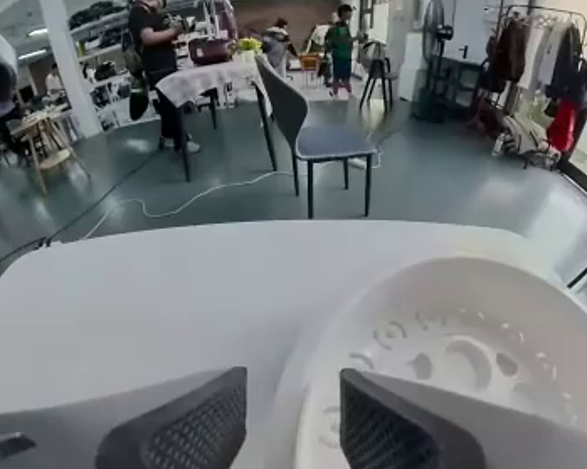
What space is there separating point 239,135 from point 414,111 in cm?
228.3

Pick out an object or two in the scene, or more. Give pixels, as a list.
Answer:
- white perforated steamer tray [503, 342]

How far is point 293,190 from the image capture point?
169.1 cm

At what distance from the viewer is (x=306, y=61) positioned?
15.515ft

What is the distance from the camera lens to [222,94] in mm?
3356

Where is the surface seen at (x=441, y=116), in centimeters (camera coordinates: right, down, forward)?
(182.8, -147.8, 276.2)

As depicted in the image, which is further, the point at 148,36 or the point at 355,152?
the point at 148,36

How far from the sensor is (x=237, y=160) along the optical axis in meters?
2.078

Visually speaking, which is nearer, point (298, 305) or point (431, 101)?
point (298, 305)

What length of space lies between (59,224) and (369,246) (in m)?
2.349

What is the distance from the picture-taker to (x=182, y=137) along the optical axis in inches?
70.75

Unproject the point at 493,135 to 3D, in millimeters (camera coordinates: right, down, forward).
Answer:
(2178, -1108, 2275)

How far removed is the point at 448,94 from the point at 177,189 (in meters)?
3.372

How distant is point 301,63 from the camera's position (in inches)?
187.78

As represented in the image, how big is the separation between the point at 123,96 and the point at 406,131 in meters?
4.023

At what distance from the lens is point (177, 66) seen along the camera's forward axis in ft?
6.306

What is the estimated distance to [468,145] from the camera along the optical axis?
7.378 feet

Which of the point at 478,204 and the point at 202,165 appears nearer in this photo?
the point at 478,204
